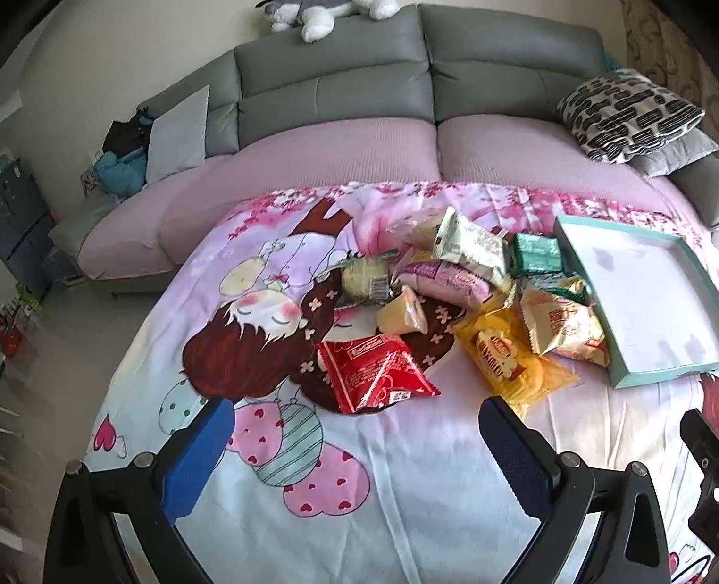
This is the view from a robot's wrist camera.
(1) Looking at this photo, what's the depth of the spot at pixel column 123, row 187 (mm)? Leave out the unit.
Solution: 1019
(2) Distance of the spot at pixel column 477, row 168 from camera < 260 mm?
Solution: No
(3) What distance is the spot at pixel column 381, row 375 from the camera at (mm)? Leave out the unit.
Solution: 193
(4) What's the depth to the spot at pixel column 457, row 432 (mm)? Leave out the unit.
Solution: 191
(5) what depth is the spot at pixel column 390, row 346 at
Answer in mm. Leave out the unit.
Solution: 207
